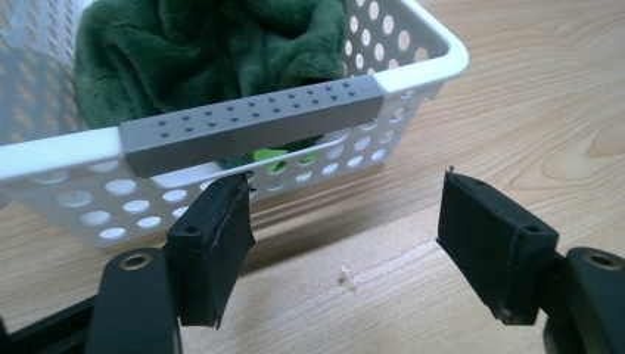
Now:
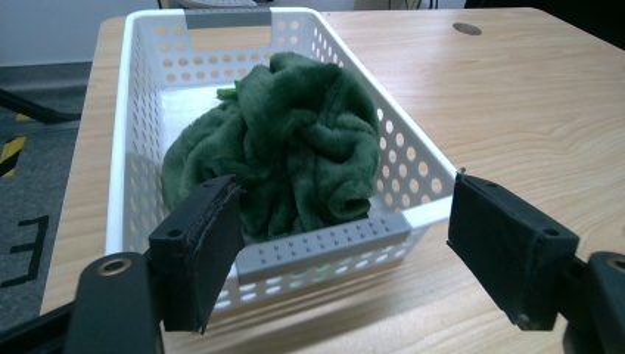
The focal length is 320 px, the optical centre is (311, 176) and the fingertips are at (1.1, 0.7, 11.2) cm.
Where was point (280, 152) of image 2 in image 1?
[213, 27]
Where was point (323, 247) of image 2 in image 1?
[257, 115]
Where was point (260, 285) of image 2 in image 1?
[191, 191]
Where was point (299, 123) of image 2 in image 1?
out of view
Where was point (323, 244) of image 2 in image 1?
[257, 112]
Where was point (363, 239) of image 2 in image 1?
[316, 106]
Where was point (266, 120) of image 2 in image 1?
out of view
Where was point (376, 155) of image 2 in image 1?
[342, 24]
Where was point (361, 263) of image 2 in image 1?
[330, 167]
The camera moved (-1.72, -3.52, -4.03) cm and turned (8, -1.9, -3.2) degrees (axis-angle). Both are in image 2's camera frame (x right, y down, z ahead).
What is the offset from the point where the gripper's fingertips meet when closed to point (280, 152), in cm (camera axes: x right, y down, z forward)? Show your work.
Match in image 1: (213, 27)
Lens distortion: small
Without the rotation = (213, 27) rotated by (-8, 1.9, 3.2) degrees = (236, 75)
Parallax in y = 75 − 152 = -77 px
Pixels from centre = 75 − 176 = -101 px
Depth = (focal length × move down − pixels from centre × move ahead) / parallax = (320 × (-3.52) − (-101) × (-4.03)) / (-77) = (-1126.4 − 407.03) / (-77) = -1533.43 / (-77) = 19.9 cm
Right of the camera = (x − centre x) × depth / focal length = (280 − 311) × 19.9 / 320 = -1.9 cm
Down from the camera = (y − centre y) × depth / focal length = (152 − 176) × 19.9 / 320 = -1.5 cm
From the fingertips = (right, down, depth) − fingertips = (-1.9, -1.5, 19.9) − (1.1, 0.7, 11.2) = (-3.0, -2.2, 8.7) cm
Between the fingers? no
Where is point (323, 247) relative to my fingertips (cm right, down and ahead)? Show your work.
Match in image 1: (257, 115)
Lens distortion: small
Without the rotation = (257, 115) rotated by (-8, 1.9, 3.2) degrees = (271, 158)
Parallax in y = 158 − 247 = -89 px
Pixels from centre = 158 − 176 = -18 px
Depth = (focal length × move down − pixels from centre × move ahead) / parallax = (320 × (-3.52) − (-18) × (-4.03)) / (-89) = (-1126.4 − 72.54) / (-89) = -1198.94 / (-89) = 13.5 cm
Right of the camera = (x − centre x) × depth / focal length = (323 − 311) × 13.5 / 320 = 0.5 cm
Down from the camera = (y − centre y) × depth / focal length = (247 − 176) × 13.5 / 320 = 3.0 cm
From the fingertips = (right, down, depth) − fingertips = (0.5, 3.0, 13.5) − (1.1, 0.7, 11.2) = (-0.6, 2.3, 2.3) cm
Between the fingers? no
